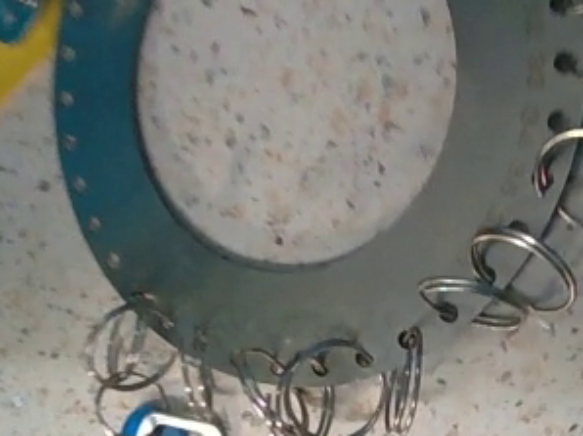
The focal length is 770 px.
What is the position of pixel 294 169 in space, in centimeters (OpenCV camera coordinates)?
(0.1, -1.1, 18.1)

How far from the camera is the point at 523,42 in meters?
0.152

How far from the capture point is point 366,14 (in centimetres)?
17.1

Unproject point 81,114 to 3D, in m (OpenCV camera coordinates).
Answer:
(-0.054, -0.027, 0.212)

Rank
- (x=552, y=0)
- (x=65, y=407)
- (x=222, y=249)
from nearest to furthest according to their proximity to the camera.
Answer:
(x=552, y=0) < (x=222, y=249) < (x=65, y=407)

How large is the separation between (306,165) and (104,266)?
65mm

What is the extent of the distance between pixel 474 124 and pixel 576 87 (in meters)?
0.022

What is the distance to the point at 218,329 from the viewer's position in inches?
7.50

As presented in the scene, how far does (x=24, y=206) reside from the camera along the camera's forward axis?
0.742 feet

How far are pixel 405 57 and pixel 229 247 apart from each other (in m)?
0.062

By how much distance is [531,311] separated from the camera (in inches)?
5.94

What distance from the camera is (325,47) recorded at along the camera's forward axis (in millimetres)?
177

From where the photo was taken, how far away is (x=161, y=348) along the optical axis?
20.1cm

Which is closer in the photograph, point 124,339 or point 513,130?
point 513,130

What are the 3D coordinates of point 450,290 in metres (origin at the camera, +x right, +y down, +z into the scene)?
(0.034, 0.015, 0.159)

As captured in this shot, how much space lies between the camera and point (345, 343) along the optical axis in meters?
0.171

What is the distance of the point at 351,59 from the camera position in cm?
17.3

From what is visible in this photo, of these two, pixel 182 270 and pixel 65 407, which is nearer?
pixel 182 270

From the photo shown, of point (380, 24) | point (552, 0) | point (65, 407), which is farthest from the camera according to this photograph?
point (65, 407)

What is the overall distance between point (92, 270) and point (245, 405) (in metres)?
0.058

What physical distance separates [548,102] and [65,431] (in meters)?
0.156

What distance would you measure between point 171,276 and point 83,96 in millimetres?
54

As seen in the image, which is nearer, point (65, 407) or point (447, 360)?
point (447, 360)
